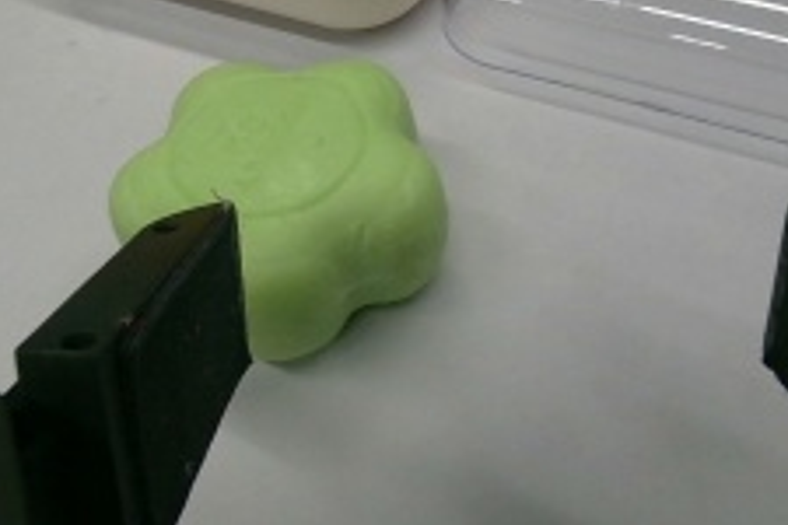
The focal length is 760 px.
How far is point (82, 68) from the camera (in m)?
0.217
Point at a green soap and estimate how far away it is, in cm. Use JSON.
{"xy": [288, 141], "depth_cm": 14.4}
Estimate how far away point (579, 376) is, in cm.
15.0
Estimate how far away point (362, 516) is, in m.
0.136
